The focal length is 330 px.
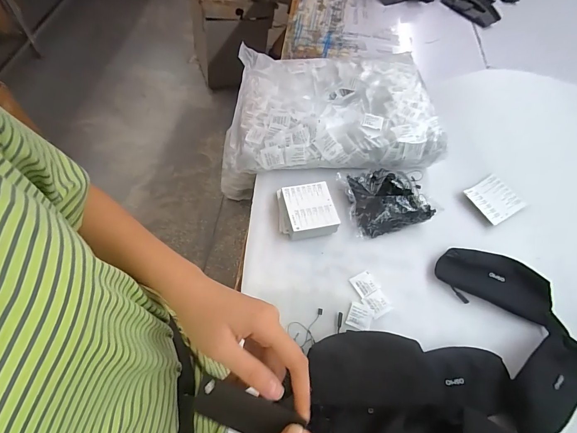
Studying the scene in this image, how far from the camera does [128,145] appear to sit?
1843mm

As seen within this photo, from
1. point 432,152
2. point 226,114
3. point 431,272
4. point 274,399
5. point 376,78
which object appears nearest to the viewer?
point 274,399

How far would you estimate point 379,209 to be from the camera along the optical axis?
63.5 cm

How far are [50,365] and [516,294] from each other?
2.216 feet

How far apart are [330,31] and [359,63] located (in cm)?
31.1

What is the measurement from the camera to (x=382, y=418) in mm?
449

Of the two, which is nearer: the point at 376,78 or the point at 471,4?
the point at 376,78

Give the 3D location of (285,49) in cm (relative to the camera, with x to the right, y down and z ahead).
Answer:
(-0.9, -49.7, 97.7)

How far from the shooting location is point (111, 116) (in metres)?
2.026

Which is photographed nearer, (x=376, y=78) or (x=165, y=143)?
(x=376, y=78)

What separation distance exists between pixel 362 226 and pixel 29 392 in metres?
0.560

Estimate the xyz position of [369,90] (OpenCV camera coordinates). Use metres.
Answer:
(0.180, -0.284, 0.747)

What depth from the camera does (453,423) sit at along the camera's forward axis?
17.16 inches

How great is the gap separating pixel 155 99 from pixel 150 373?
7.329 feet

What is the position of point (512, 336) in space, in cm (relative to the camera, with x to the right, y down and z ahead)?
(37.6, 20.2, 57.0)

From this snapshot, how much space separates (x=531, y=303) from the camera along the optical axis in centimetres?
58.5

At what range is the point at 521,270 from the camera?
60.1 centimetres

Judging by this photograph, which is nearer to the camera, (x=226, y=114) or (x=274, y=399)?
(x=274, y=399)

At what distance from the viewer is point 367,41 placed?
1034mm

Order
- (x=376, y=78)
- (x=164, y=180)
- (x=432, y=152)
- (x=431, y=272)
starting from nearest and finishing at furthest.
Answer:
(x=431, y=272)
(x=432, y=152)
(x=376, y=78)
(x=164, y=180)

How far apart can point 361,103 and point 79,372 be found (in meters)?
0.681

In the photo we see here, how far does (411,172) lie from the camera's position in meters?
0.744

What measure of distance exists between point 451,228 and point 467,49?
69.0 cm
